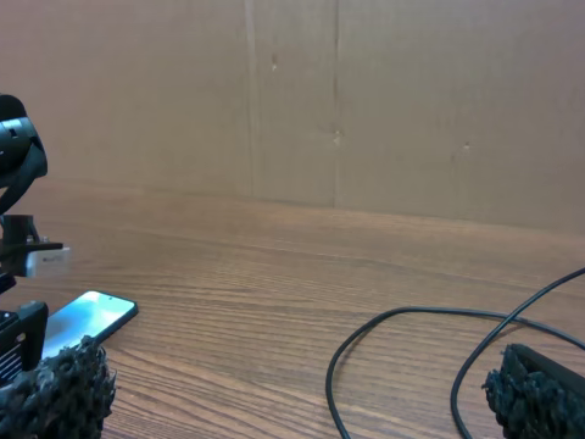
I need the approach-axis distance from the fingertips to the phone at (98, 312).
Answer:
0.253 metres
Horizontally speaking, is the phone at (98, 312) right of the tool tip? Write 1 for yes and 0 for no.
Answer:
0
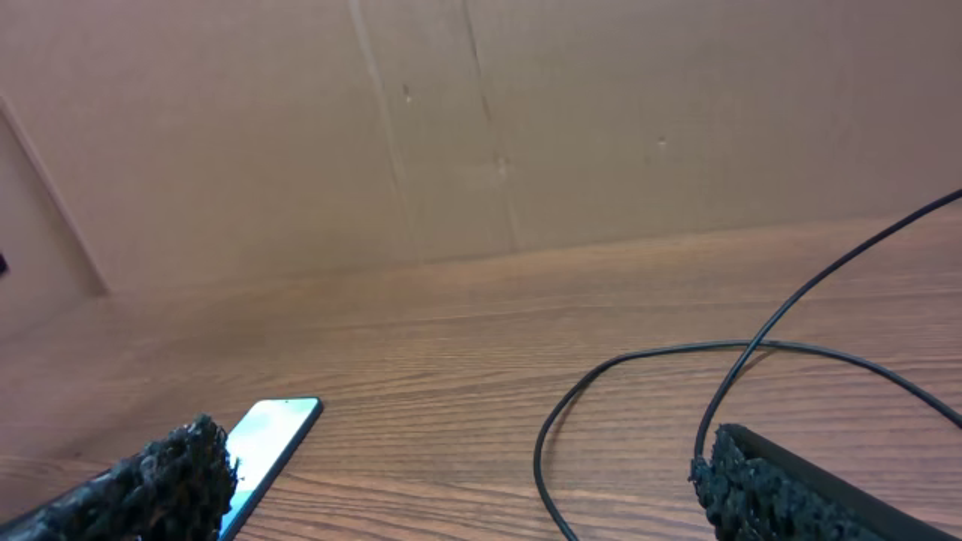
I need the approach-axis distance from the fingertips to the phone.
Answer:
0.241 metres
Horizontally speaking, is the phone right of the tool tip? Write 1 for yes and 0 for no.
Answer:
0
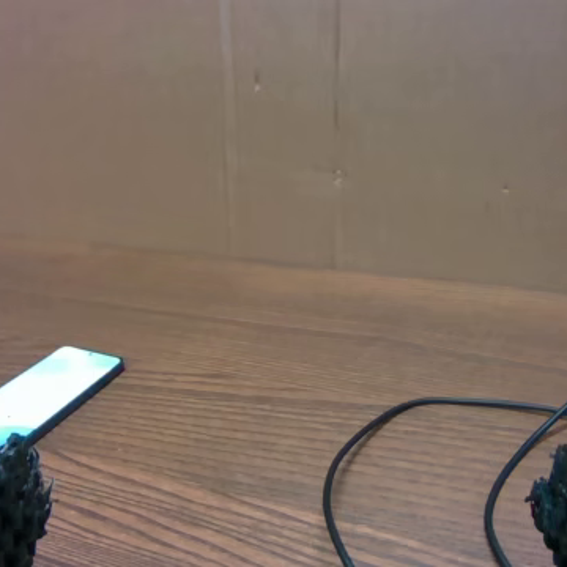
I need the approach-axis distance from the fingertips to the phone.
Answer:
0.256 metres
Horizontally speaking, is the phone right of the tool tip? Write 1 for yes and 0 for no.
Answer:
0
